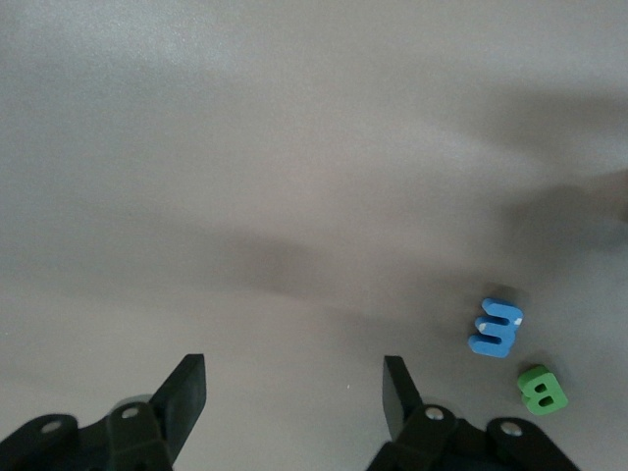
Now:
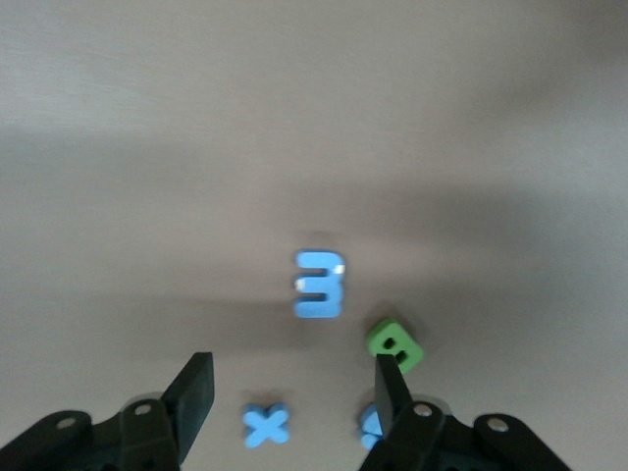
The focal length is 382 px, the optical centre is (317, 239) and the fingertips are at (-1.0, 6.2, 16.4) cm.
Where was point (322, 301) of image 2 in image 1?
[496, 343]
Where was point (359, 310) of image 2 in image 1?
[521, 355]
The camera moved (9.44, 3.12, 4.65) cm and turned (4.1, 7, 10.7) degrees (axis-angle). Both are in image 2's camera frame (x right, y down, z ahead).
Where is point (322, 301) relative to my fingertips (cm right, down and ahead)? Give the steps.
Same point in image 1: (496, 343)
Lens distortion: small
With the camera's turn undone = (496, 343) rotated by (-4.1, -7, -10.7) degrees = (463, 337)
Disparity in x = 463 - 322 = 141 px
Pixels from centre = 463 - 317 = 146 px
Depth = (focal length · move right - pixels from centre · move ahead) / disparity = (382 · 9.44 - 146 · 4.65) / 141 = (3606.08 - 678.9) / 141 = 2927.18 / 141 = 20.8 cm
Right of the camera = (x - centre x) · depth / focal length = (322 - 317) · 20.8 / 382 = 0.3 cm
Down from the camera = (y - centre y) · depth / focal length = (301 - 239) · 20.8 / 382 = 3.4 cm
From the fingertips = (right, down, depth) - fingertips = (0.3, 3.4, 20.8) - (-1.0, 6.2, 16.4) = (1.3, -2.8, 4.4) cm
If I closed now, would that point be between the fingertips? no
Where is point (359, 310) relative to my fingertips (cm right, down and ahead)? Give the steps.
Same point in image 1: (521, 355)
Lens distortion: small
With the camera's turn undone = (521, 355) rotated by (-4.1, -7, -10.7) degrees = (487, 343)
Disparity in x = 487 - 359 = 128 px
Pixels from centre = 487 - 317 = 170 px
Depth = (focal length · move right - pixels from centre · move ahead) / disparity = (382 · 9.44 - 170 · 4.65) / 128 = (3606.08 - 790.5) / 128 = 2815.58 / 128 = 22.0 cm
Right of the camera = (x - centre x) · depth / focal length = (359 - 317) · 22.0 / 382 = 2.4 cm
Down from the camera = (y - centre y) · depth / focal length = (310 - 239) · 22.0 / 382 = 4.1 cm
From the fingertips = (right, down, depth) - fingertips = (2.4, 4.1, 22.0) - (-1.0, 6.2, 16.4) = (3.4, -2.1, 5.6) cm
If I closed now, would that point be between the fingertips? no
